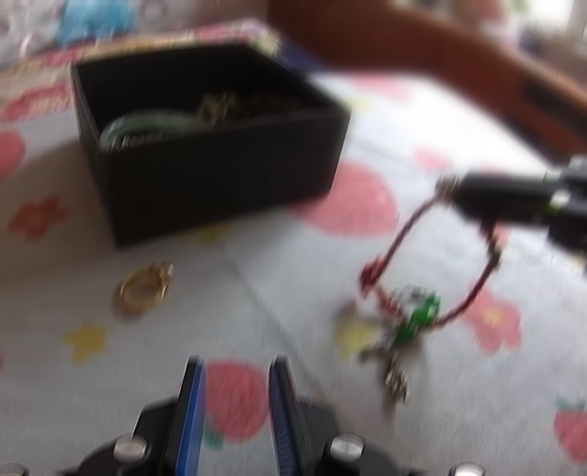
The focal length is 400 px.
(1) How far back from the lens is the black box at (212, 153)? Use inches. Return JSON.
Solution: {"estimate_in": 6.8}
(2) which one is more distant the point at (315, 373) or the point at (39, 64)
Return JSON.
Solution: {"estimate": "point at (39, 64)"}
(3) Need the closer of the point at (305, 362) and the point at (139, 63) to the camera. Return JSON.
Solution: {"estimate": "point at (305, 362)"}
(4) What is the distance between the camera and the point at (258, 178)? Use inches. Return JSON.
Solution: {"estimate_in": 7.8}
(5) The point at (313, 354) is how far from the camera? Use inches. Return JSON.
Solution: {"estimate_in": 6.3}
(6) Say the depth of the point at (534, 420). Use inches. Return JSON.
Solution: {"estimate_in": 6.0}
